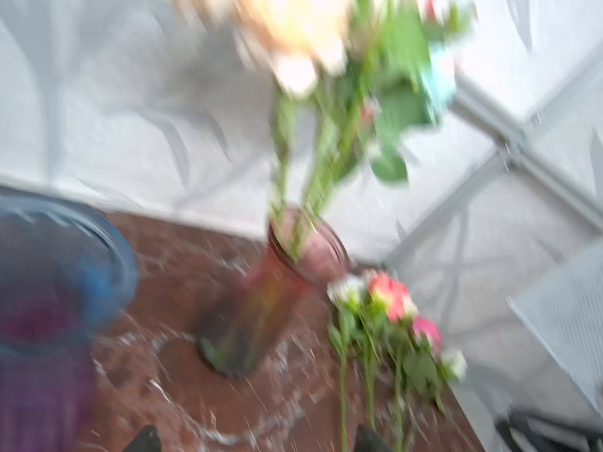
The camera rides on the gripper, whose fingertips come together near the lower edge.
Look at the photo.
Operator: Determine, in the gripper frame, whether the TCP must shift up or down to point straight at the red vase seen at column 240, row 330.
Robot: down
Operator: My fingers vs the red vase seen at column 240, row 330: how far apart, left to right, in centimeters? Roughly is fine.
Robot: left 2 cm
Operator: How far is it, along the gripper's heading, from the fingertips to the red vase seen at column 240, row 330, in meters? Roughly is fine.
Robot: ~0.25 m
